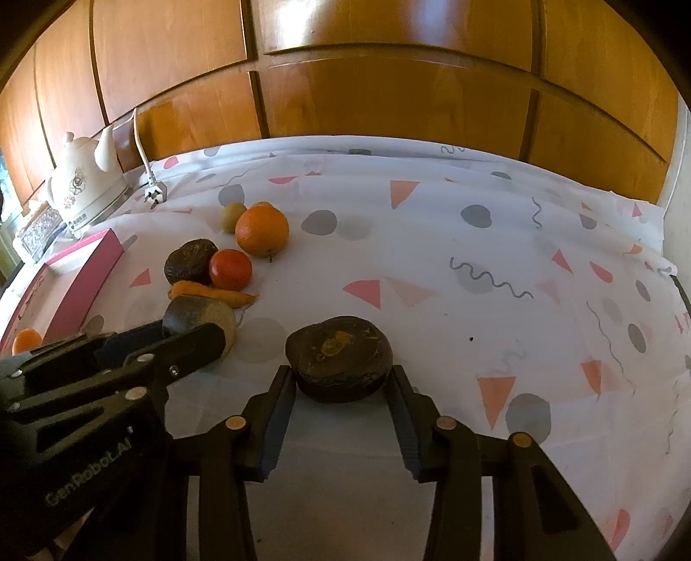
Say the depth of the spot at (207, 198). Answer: approximately 24.3 cm
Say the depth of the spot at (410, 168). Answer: approximately 27.8 cm
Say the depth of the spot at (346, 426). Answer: approximately 11.1 cm
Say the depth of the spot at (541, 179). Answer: approximately 26.1 cm
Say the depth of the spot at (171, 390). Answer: approximately 12.1 cm
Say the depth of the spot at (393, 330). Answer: approximately 14.5 cm
